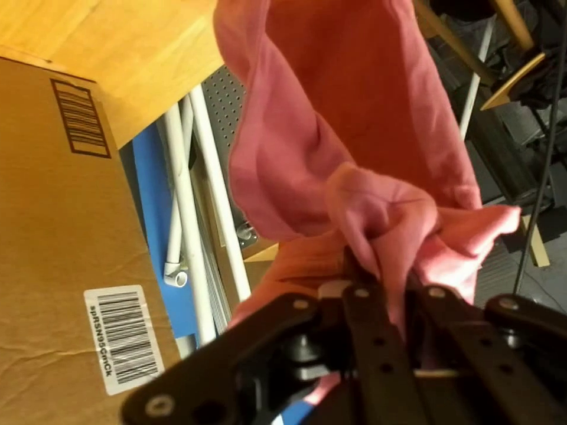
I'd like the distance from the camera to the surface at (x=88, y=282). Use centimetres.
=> Maybe 33.0 cm.
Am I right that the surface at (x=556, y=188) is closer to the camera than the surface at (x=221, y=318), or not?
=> no
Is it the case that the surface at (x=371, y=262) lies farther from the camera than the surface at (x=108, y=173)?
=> no
